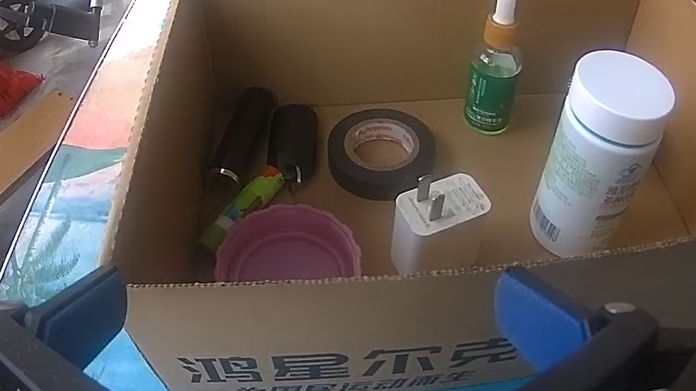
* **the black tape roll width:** 0.067 meters
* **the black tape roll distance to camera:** 0.357 meters
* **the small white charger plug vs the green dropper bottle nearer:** The small white charger plug
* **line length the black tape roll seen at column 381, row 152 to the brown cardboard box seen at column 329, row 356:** 0.169 meters
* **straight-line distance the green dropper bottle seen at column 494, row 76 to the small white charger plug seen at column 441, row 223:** 0.125 meters
